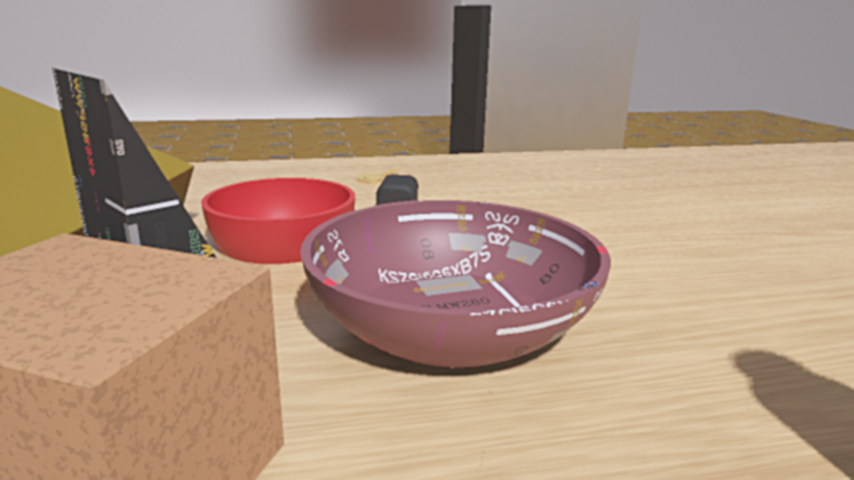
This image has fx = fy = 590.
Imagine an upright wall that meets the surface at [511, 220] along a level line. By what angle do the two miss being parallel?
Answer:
13°
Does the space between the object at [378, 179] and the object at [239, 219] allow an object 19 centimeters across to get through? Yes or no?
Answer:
no
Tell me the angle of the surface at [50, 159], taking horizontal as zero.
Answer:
21°
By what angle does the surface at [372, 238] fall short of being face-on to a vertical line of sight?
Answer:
63°
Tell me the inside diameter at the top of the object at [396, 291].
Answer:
13 centimeters
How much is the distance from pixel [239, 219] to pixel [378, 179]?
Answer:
21 centimeters
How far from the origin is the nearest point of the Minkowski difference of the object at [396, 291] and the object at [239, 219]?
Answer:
3 centimeters
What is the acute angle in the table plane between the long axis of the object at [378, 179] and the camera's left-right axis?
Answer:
56°
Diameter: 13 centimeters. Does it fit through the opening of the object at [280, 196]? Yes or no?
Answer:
no
